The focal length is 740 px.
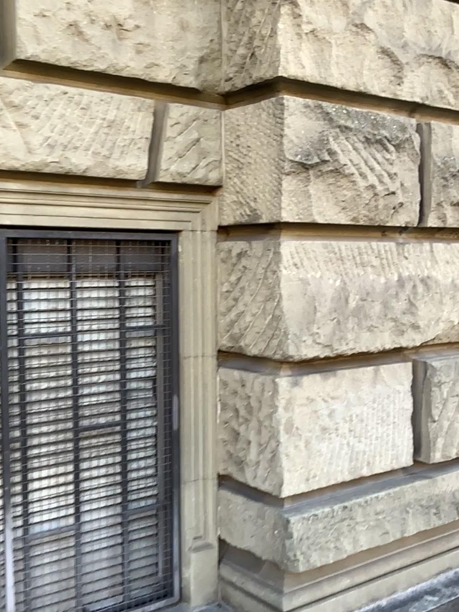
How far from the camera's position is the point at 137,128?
270cm

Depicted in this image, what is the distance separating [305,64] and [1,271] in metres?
1.33

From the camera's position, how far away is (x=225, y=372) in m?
2.85

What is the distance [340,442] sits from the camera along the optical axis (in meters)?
2.91

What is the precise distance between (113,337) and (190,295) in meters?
0.34

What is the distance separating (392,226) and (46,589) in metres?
1.95

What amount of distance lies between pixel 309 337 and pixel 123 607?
1.32m

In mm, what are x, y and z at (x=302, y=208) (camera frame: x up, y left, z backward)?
(357, -265, -2705)

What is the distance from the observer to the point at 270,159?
263 cm

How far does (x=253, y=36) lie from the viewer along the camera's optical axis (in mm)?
2747

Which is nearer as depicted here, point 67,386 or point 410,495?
point 67,386

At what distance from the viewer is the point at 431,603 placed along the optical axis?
3.11m

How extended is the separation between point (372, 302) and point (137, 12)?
140 centimetres

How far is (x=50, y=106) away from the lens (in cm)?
251

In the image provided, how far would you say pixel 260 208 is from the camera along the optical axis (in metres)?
2.68

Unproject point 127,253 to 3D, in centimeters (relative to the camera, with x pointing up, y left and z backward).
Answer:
(20, 39, -289)

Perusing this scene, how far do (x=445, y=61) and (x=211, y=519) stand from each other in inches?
85.4

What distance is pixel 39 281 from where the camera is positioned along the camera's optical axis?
2.75m

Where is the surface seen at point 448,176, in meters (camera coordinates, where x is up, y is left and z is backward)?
(0.56, -0.95, -3.17)
